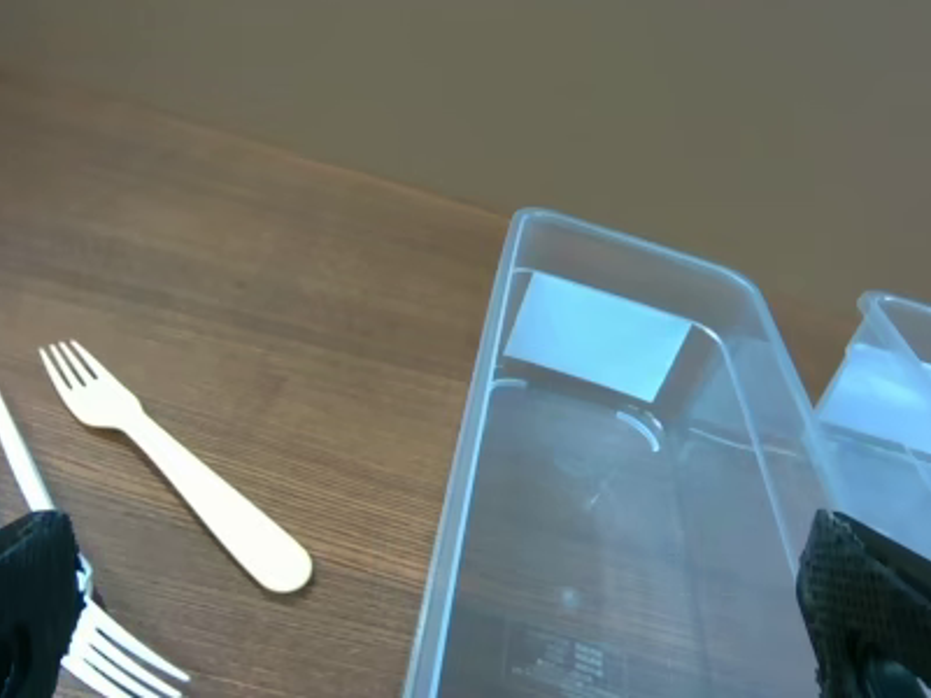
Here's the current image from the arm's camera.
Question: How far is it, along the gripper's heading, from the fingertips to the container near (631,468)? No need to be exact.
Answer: 24 centimetres

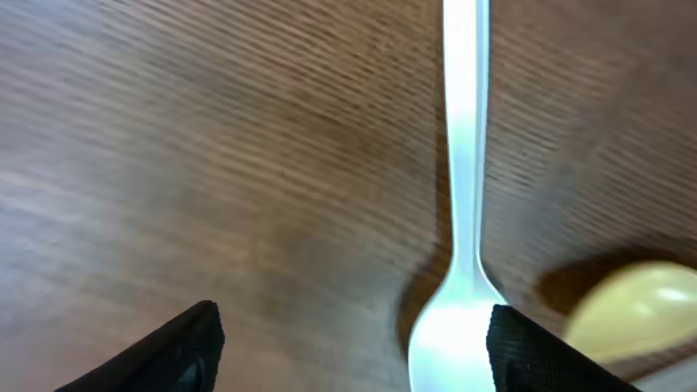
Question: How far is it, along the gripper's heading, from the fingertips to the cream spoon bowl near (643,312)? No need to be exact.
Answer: 2 centimetres

